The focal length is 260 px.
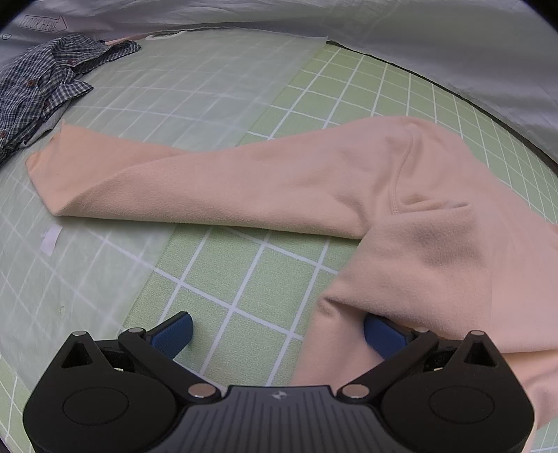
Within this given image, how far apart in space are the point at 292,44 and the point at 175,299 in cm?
38.4

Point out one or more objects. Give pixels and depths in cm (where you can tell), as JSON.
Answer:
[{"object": "crumpled blue plaid shirt", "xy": [45, 80]}, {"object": "translucent sheet", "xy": [174, 87], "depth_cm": 24.9}, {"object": "peach fleece garment", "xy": [314, 185], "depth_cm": 18.2}, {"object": "green grid mat", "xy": [244, 279], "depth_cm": 16.2}]

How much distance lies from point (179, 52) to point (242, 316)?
1.322 feet

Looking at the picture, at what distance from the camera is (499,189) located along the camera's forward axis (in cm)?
19.5

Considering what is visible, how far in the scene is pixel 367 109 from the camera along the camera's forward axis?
0.767 feet

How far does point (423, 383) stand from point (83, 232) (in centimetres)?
24.0

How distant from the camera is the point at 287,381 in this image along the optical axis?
0.139 metres

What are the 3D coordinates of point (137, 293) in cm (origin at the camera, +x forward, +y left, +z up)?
(15.6, 9.5, -2.6)

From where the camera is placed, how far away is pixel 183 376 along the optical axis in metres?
0.067

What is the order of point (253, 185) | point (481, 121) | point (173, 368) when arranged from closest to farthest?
point (173, 368) → point (253, 185) → point (481, 121)

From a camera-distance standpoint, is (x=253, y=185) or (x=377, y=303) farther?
(x=253, y=185)

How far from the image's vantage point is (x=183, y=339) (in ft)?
0.418

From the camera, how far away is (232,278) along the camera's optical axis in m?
0.163

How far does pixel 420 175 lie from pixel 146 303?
23.3cm

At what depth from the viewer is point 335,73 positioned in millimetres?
264

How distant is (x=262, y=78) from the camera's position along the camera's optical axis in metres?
0.251

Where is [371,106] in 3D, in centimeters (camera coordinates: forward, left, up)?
(23.7, -10.0, 16.1)

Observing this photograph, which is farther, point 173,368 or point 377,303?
point 377,303
